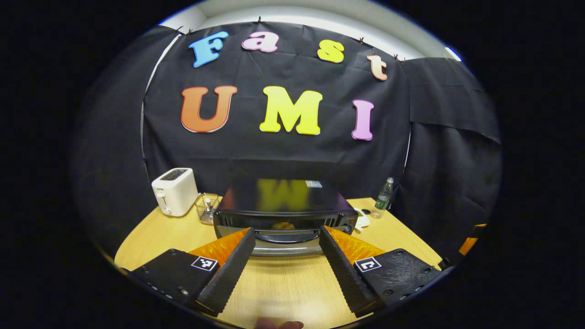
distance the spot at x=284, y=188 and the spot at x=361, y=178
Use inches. About 25.6 in.
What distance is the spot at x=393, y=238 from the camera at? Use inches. About 15.5 in.
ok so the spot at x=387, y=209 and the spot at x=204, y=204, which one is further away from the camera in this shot The spot at x=387, y=209.
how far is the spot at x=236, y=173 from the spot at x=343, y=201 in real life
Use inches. About 22.5 in.
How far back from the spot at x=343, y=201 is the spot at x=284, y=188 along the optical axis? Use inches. About 2.4 in.
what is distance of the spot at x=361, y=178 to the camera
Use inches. About 34.0 in.
